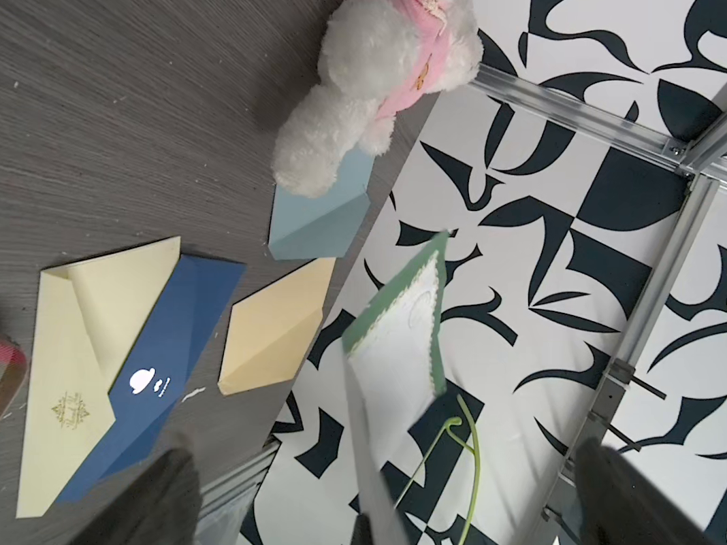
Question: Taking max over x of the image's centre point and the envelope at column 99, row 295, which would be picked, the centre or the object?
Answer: The centre

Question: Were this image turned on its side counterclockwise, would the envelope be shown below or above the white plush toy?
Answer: Below

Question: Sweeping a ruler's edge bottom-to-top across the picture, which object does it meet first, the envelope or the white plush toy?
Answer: The envelope

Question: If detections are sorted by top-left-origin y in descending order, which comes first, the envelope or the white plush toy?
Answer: The envelope

